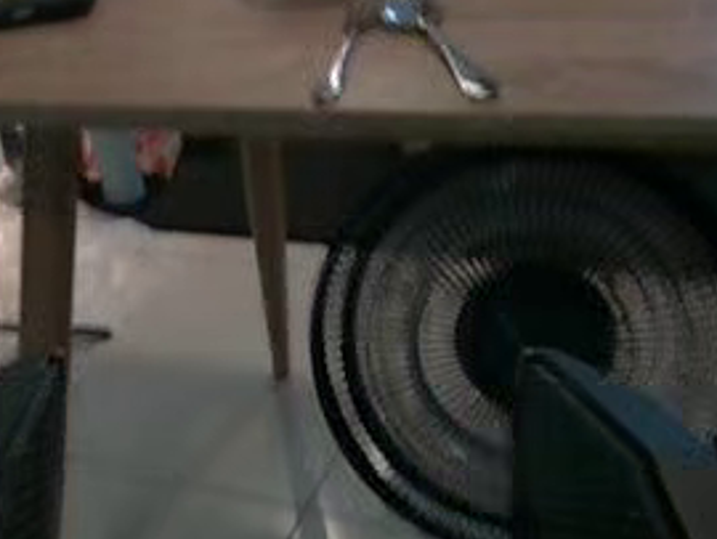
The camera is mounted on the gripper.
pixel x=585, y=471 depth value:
97 millimetres
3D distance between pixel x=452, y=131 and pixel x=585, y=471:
495 millimetres
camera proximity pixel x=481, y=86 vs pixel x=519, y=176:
Pixel x=481, y=86
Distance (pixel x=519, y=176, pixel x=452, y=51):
156 millimetres
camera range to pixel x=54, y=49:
747 millimetres
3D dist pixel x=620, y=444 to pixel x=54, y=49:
718 millimetres
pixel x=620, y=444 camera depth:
91 millimetres
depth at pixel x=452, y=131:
583 millimetres
